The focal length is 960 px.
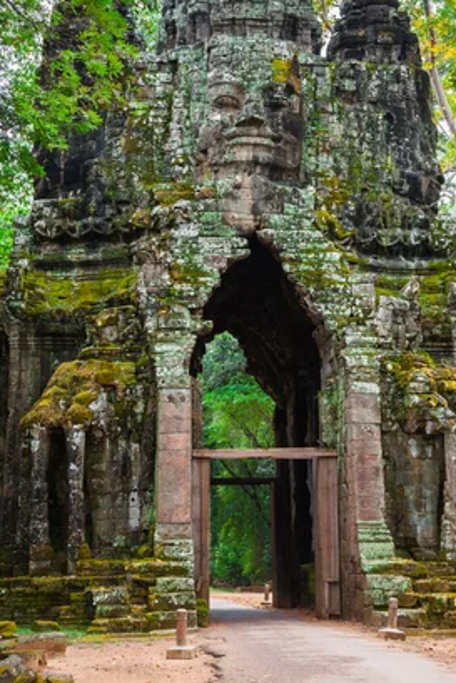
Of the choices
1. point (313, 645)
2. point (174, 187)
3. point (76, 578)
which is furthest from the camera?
point (174, 187)

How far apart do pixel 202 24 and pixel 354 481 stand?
10.0m

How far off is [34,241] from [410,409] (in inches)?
308

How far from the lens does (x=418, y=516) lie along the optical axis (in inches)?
576

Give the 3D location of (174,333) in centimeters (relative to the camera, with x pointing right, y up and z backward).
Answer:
(-80, 13, -1434)

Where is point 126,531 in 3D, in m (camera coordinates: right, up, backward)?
(-1.52, -2.83, -14.29)

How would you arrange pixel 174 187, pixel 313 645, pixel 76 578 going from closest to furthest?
1. pixel 313 645
2. pixel 76 578
3. pixel 174 187

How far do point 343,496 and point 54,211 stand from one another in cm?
773

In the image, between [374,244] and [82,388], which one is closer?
[82,388]

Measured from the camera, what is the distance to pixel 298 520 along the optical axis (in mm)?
19560

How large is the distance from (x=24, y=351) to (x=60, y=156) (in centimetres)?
419

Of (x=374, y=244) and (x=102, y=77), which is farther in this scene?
(x=374, y=244)

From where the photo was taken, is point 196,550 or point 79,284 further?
point 79,284

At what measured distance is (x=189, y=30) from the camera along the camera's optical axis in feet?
63.0

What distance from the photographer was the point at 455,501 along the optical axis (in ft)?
47.1

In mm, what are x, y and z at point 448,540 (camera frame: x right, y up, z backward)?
(3289, -2964, -14238)

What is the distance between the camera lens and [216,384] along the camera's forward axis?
3192cm

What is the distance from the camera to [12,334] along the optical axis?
1685 cm

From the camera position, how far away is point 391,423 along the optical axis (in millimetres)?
14814

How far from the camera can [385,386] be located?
1492 centimetres

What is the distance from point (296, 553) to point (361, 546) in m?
6.19

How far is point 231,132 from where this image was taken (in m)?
16.0

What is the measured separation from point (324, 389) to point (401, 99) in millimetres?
7272
